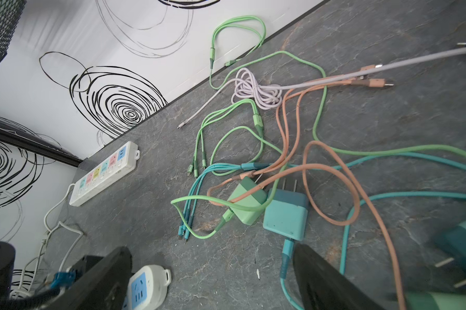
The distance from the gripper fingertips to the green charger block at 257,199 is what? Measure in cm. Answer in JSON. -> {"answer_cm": 13.0}
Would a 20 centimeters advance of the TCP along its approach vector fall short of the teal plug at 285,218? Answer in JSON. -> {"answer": false}
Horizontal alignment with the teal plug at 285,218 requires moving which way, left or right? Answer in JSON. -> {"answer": "right"}
